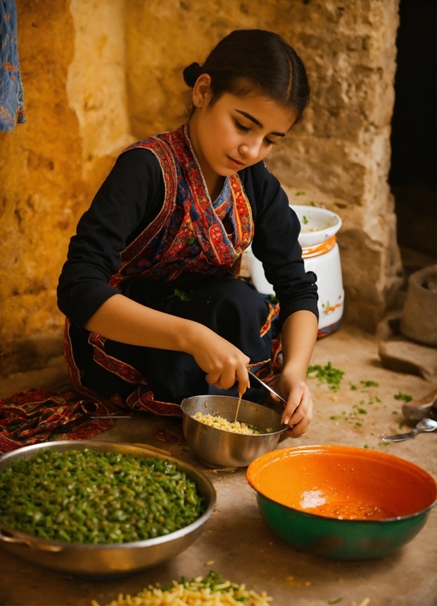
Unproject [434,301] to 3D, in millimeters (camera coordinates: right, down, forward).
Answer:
(1052, -9, 3480)

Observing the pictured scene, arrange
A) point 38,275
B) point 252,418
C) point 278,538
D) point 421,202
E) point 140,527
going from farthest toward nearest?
1. point 421,202
2. point 38,275
3. point 252,418
4. point 278,538
5. point 140,527

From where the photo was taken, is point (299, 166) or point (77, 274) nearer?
point (77, 274)

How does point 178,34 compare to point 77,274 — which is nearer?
point 77,274

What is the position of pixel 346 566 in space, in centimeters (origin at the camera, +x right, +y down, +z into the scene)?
(33, 67, 183)

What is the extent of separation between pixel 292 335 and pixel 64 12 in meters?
1.76

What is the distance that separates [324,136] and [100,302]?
6.69ft

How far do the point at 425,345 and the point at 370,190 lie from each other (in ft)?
2.78

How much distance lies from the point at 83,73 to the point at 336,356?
5.91 ft

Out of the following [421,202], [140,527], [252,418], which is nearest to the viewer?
[140,527]

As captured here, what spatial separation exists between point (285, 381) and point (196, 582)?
79 centimetres

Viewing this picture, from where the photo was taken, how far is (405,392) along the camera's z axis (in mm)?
3111

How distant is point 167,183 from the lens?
7.71 feet

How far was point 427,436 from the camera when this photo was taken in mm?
2670

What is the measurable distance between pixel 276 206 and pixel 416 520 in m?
1.28

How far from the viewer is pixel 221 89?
2209mm

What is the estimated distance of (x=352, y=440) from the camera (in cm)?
265

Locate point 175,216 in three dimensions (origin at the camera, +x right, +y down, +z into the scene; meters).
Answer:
(-0.15, -0.30, 2.43)

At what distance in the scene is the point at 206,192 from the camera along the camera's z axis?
2412mm

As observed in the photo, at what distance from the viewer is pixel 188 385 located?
8.18 ft

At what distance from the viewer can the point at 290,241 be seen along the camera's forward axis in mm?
2674

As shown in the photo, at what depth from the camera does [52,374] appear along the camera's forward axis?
3.07 metres

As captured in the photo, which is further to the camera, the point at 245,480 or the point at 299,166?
the point at 299,166
